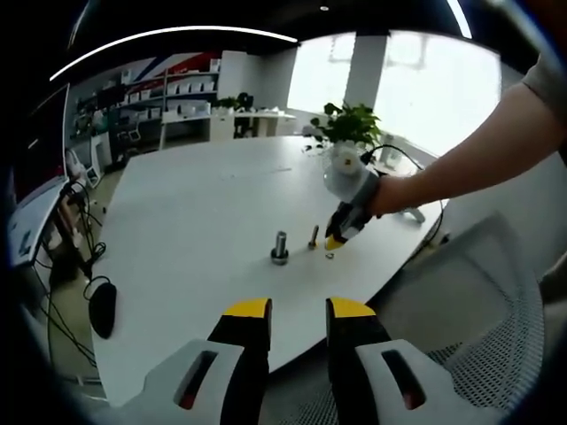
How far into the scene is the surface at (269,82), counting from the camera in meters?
roughly 4.26 m
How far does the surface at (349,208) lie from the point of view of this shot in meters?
roughly 0.35 m
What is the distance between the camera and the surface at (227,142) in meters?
roughly 1.07 m
